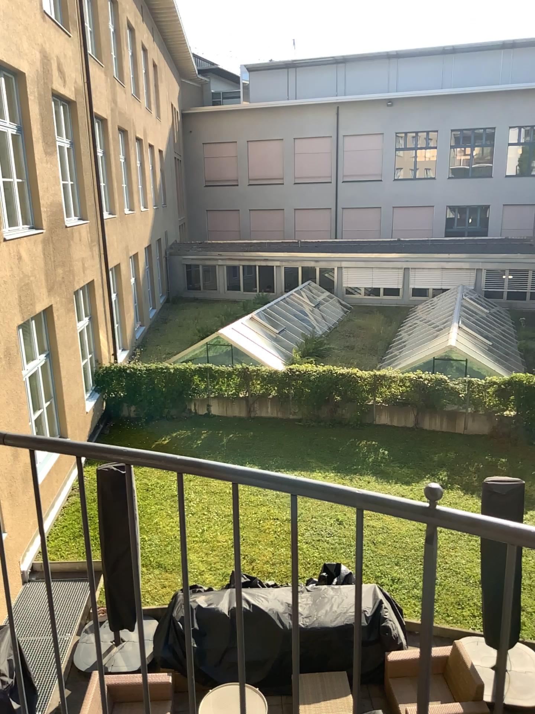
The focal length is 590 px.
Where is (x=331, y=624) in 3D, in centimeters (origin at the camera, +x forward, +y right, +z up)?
(116, 12, -53)

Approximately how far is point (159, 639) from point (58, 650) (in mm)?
298

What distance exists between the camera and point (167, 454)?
128cm

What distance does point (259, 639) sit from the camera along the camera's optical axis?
4.02 ft

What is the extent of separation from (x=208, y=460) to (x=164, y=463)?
0.31ft

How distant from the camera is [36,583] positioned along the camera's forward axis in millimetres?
1481

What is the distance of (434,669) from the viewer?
3.49 feet

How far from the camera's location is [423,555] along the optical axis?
1.02 m

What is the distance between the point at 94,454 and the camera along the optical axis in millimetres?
1285

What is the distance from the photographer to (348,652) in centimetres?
114

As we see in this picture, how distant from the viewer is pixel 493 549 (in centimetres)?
94

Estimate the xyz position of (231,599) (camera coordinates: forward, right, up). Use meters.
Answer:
(1.25, -0.08, -0.52)

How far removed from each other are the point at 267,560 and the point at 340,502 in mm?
257

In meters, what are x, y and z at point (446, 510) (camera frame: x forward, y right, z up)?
(0.98, 0.29, -0.26)

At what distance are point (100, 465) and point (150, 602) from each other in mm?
341

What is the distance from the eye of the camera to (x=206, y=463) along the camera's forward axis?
1.18 m
